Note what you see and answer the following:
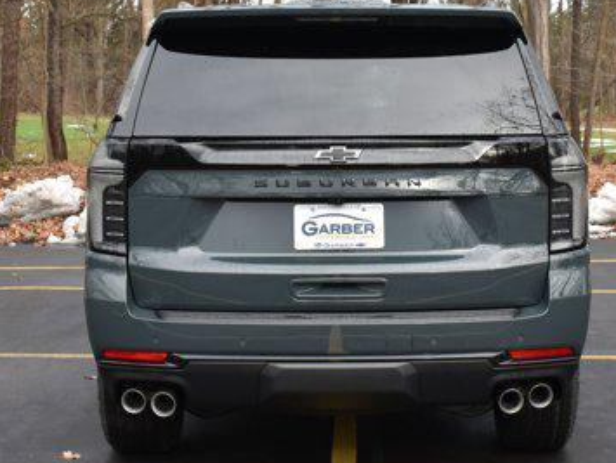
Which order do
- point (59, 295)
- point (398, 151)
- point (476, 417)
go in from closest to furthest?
point (398, 151) < point (476, 417) < point (59, 295)

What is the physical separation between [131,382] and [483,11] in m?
2.03

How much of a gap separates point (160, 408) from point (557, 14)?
191ft

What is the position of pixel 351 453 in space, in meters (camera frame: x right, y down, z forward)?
(0.21, 1.06, 5.12)

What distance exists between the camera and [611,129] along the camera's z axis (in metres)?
63.7

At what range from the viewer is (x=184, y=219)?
4.05 m

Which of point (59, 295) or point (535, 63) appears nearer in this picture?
point (535, 63)

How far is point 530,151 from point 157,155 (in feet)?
4.60

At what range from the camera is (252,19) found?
168 inches

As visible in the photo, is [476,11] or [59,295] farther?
[59,295]

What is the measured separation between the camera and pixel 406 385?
394 cm

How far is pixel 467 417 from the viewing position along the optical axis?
569cm

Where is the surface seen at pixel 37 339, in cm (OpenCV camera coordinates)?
(-196, 78, 785)

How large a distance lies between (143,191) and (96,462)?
1577 millimetres

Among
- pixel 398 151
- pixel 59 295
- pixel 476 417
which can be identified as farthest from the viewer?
pixel 59 295

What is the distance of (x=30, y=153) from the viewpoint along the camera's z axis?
111 feet

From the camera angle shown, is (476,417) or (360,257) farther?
(476,417)

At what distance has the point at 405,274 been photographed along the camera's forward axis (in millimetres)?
3941

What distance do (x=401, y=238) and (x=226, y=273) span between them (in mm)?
663

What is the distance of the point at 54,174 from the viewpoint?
70.9ft

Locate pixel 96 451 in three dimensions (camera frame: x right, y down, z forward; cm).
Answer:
(-101, 105, 517)

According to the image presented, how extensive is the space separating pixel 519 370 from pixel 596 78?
2938cm

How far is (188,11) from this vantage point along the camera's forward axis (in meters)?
4.33
